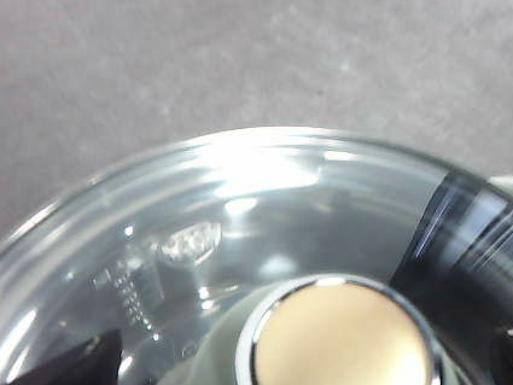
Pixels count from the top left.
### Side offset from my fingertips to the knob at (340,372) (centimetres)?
0.7 cm right

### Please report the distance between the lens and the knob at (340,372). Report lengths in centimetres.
approx. 12.2 cm

